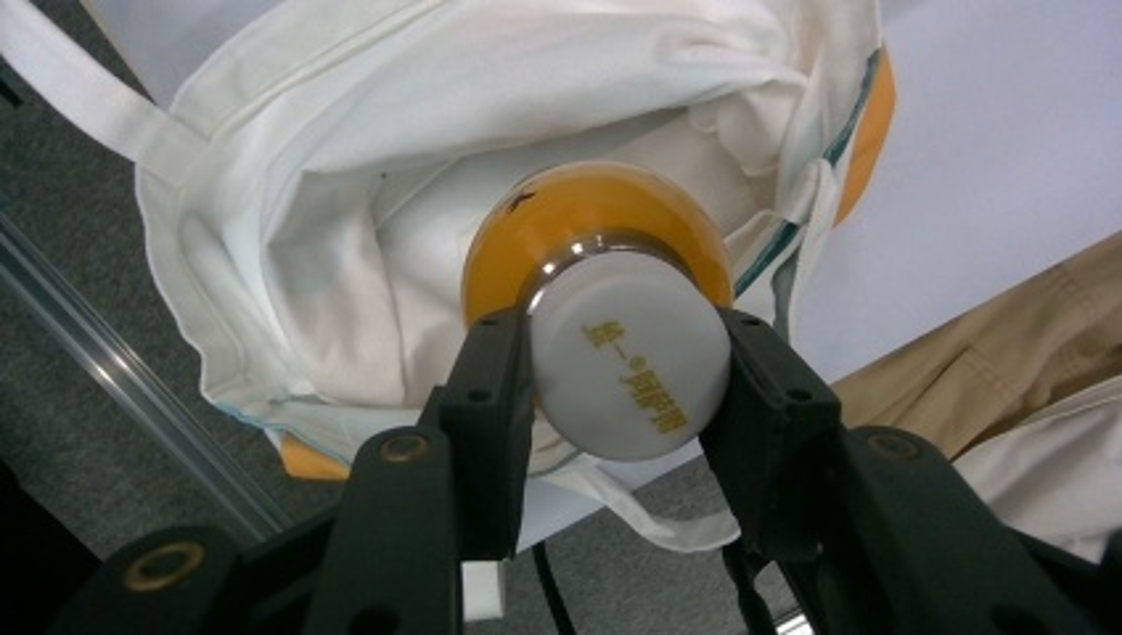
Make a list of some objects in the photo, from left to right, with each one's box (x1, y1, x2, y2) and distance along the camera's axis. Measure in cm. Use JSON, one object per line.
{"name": "white tote bag", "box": [0, 0, 892, 550], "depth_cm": 22.5}
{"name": "white tote bag", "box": [955, 376, 1122, 564], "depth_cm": 37.3}

